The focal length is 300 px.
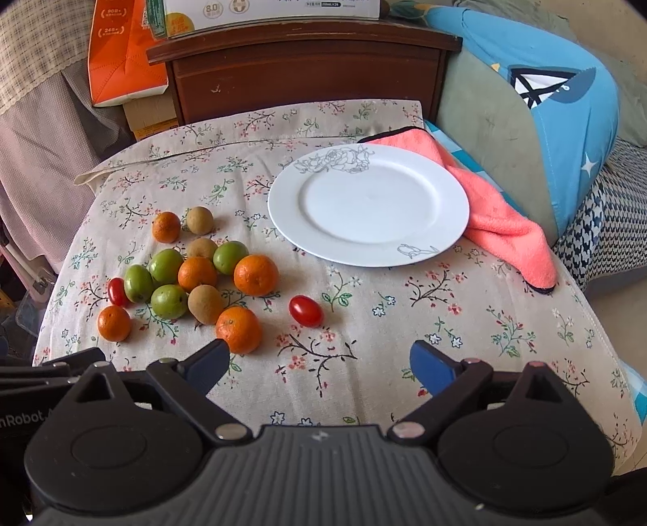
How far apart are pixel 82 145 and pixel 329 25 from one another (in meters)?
0.488

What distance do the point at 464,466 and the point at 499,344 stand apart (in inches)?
7.93

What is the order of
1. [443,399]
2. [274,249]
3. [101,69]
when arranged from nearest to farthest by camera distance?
[443,399] < [274,249] < [101,69]

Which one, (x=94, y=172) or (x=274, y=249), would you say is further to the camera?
(x=94, y=172)

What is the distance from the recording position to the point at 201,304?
0.675 ft

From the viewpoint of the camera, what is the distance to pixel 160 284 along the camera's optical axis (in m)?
0.232

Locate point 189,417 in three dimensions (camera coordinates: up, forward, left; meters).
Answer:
(-0.034, 0.060, 0.031)

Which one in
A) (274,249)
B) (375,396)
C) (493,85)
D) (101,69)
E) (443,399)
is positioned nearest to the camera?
(443,399)

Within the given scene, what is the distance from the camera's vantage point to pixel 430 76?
411mm

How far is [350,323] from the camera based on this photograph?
0.713 ft

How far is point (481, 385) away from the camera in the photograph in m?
0.072

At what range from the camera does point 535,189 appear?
0.293 metres

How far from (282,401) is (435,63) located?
53.2cm

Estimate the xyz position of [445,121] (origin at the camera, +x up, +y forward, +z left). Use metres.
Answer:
(0.273, 0.461, -0.228)

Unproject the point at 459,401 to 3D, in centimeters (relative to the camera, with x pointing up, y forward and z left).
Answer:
(-3.2, 6.5, -3.5)

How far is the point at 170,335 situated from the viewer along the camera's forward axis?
0.212 metres

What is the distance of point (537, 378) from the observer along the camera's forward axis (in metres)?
0.070

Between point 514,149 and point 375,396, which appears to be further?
point 514,149

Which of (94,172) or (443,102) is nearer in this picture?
(94,172)

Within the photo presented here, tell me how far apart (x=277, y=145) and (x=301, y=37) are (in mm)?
168

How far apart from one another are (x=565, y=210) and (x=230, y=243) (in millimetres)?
374

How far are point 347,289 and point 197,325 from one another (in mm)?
120

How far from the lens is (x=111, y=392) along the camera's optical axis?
61 mm
